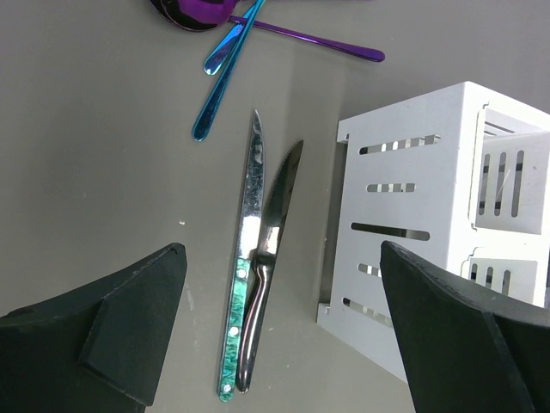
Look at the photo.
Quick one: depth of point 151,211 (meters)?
That's 0.246 m.
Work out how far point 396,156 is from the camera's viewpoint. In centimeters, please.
Looks like 24.0 cm.
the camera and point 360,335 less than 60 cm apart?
Yes.
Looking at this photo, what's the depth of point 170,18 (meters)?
The camera is 0.230 m from point 170,18.
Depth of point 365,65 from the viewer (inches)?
I'd estimate 12.7 in.
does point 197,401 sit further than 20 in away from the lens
No.
